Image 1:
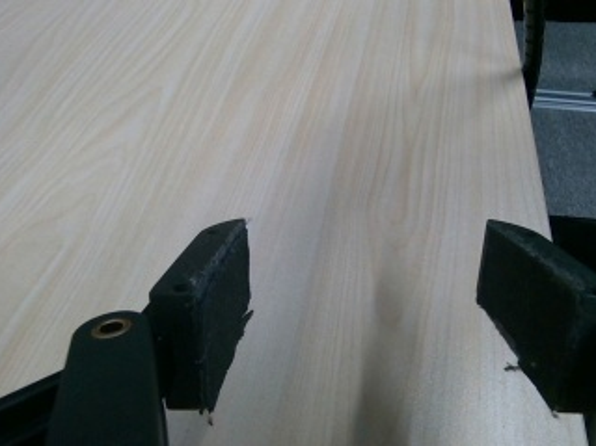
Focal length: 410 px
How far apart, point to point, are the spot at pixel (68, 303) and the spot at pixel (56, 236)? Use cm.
around 4.2 cm
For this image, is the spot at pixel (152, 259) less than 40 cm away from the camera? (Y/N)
Y
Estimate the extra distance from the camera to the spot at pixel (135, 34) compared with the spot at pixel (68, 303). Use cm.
around 14.4 cm
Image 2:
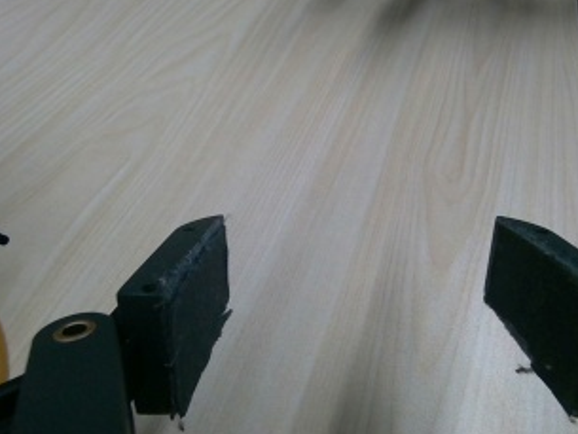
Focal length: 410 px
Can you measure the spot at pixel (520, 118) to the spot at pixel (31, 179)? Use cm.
around 26.0 cm
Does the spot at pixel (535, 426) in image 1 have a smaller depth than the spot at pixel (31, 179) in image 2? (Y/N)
Y
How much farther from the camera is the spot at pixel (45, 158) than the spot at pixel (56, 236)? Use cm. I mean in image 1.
around 3.8 cm
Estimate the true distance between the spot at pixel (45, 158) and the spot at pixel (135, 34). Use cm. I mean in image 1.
around 14.0 cm
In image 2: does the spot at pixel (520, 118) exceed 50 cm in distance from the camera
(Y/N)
N
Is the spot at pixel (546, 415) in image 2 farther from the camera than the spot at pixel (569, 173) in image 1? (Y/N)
N
